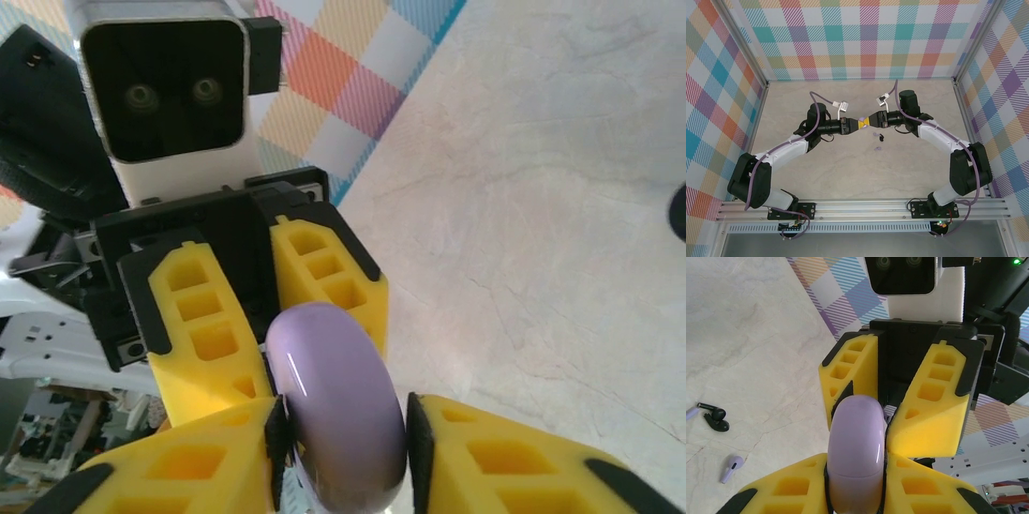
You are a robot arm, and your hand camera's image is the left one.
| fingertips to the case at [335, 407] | 0.013 meters |
